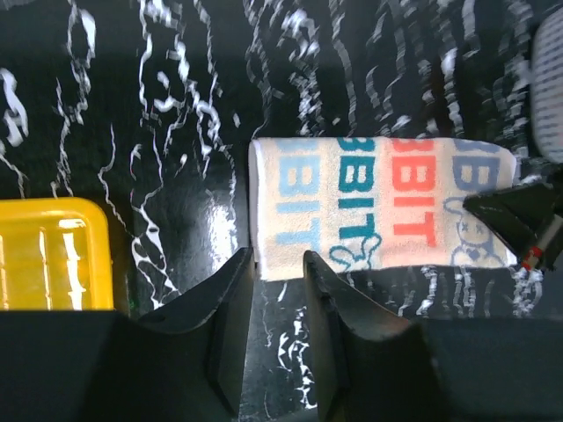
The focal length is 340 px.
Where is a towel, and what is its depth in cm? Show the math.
Location: (370, 202)
Edge pixels: (381, 137), (384, 268)
Apparent size = √((384 - 381)² + (268 - 137)²) = 131 px
Actual size ≈ 12.9 cm
Distance = focal length · actual size / apparent size = 340 · 12.9 / 131 = 33.5 cm
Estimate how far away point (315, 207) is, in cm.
31.7
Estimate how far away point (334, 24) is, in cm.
34.2
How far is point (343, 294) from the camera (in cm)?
9.3
